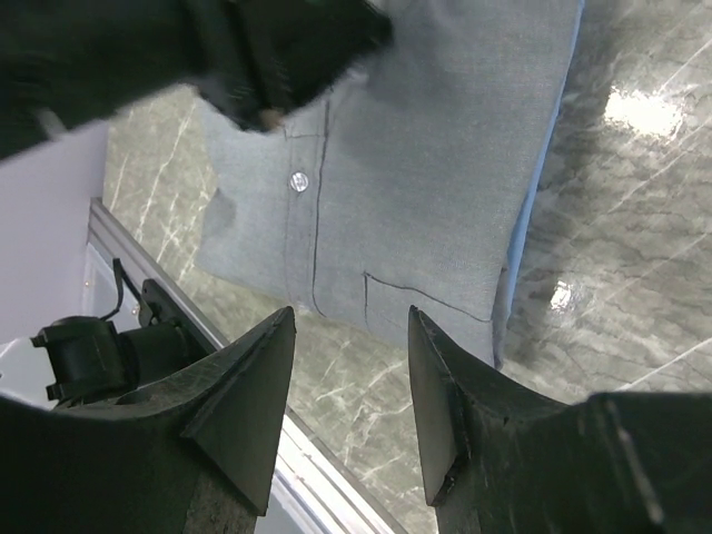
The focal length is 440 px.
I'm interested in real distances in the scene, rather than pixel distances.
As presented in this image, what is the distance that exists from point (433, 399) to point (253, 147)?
26.5 cm

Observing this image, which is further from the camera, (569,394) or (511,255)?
(569,394)

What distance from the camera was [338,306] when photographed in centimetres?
27.8

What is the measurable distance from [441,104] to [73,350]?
0.381 meters

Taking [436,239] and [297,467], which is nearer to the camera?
[436,239]

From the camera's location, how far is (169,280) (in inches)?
20.32

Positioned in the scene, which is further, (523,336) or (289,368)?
(523,336)

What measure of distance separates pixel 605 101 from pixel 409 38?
0.101 m

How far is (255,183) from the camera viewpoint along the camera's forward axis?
316 millimetres

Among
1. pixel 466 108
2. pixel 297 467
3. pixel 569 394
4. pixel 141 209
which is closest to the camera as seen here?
pixel 466 108

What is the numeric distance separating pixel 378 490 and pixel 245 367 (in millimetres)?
295

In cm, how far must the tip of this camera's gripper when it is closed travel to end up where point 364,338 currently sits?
18.5

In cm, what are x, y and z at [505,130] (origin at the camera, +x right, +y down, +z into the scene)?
(6.5, -6.2, 20.0)

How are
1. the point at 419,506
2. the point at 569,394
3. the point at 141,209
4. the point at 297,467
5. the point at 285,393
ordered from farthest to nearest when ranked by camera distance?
the point at 141,209
the point at 297,467
the point at 419,506
the point at 569,394
the point at 285,393

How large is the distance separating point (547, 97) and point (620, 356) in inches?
5.26

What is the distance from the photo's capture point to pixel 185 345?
18.88 inches

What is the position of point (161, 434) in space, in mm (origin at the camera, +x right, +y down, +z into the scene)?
(-26, 21, 55)

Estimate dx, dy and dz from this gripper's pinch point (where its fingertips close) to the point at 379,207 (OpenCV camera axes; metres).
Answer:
(0.014, -0.051, 0.096)

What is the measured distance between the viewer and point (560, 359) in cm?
24.0

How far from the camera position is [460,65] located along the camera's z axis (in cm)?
20.7

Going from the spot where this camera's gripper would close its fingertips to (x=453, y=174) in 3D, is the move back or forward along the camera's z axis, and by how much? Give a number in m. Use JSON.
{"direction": "forward", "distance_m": 0.068}

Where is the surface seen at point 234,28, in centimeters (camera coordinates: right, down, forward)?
(-4.7, -8.6, 15.7)

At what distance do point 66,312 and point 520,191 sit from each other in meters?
0.751

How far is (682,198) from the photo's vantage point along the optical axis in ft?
0.645

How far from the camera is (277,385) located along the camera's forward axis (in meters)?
0.121

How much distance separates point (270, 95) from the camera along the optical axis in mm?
173

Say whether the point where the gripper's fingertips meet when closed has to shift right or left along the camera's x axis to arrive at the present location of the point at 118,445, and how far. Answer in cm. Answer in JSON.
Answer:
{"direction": "left", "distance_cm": 2.2}
